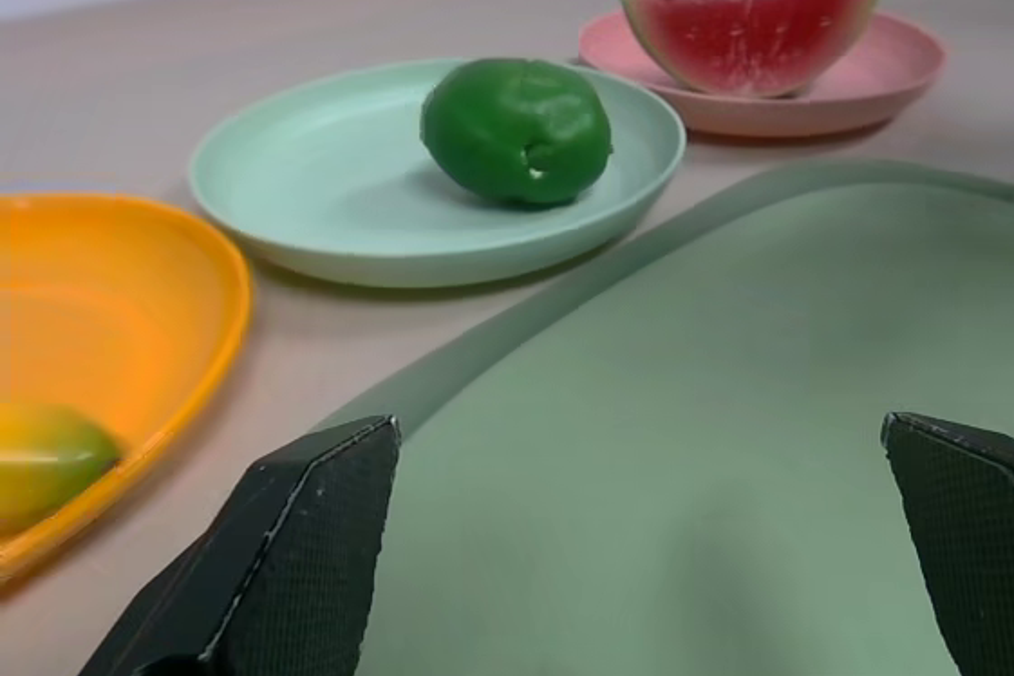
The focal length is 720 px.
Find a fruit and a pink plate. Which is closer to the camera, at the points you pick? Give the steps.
Fruit: pixel (752, 31), depth ≈ 33.6 cm
Pink plate: pixel (893, 65), depth ≈ 38.7 cm
Comparison: 33.6 < 38.7
Closer: fruit
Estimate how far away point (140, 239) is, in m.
0.256
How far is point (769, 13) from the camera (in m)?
0.331
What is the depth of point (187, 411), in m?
0.178
